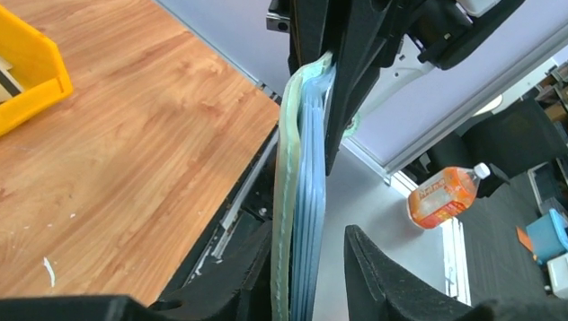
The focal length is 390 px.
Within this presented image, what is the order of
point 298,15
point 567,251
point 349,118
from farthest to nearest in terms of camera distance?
point 567,251, point 349,118, point 298,15

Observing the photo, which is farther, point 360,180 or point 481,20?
point 360,180

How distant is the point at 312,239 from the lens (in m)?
0.10

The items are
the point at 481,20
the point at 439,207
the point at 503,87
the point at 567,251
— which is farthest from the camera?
the point at 567,251

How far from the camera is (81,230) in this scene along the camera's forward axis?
1.532 ft

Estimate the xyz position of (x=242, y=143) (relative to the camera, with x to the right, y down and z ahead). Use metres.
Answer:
(-0.075, -0.030, 0.722)

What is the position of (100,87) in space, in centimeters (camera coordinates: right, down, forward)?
(-27.6, -11.0, 61.0)

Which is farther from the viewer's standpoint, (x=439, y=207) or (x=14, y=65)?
(x=439, y=207)

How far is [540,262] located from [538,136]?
1.76 m

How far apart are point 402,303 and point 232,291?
33mm

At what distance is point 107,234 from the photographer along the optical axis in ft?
1.58

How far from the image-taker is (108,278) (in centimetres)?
45.3

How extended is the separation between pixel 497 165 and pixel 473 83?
189.1 cm

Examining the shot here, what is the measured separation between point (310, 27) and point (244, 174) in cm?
53.5

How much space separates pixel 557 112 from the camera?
199.74 inches

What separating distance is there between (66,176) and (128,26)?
1.145ft

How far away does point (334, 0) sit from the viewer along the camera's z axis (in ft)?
0.55

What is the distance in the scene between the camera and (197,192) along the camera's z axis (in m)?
0.60

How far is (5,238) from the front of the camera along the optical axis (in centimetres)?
42.0

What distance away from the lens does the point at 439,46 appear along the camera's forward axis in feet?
1.57

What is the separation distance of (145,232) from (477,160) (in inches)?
98.39

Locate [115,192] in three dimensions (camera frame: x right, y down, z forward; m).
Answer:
(-0.218, 0.042, 0.521)

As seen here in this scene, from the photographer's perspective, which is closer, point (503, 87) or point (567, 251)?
point (503, 87)
